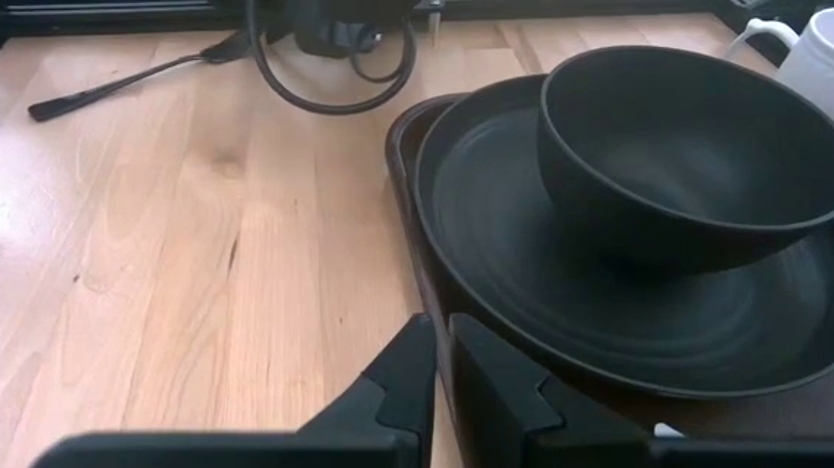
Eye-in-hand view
[request] Measuring sideways from the thin dark utensil located at (230, 50), which edge of the frame, left or right, could a ruler reach only in the longest distance?
A) right
B) left
[reply] A) right
[request] Is the pixel column number of the matte black bowl located at (698, 165) higher than that of the image's centre column?
A) yes
B) no
[reply] A) yes
[request] Suppose the round black plate located at (741, 331) gets nudged to the right in the picture; would it end up more centred?
A) no
B) yes
[reply] A) no
[request] With the gripper at the image centre, which of its sides is less likely to bump the thin dark utensil located at (230, 50), left or right?
A) right
B) left
[reply] A) right
[request] If the photo were mistakenly rotated 180 degrees and then flipped left-to-right, which side of centre would the round black plate located at (741, 331) be on, left or right?
A) right
B) left
[reply] A) right
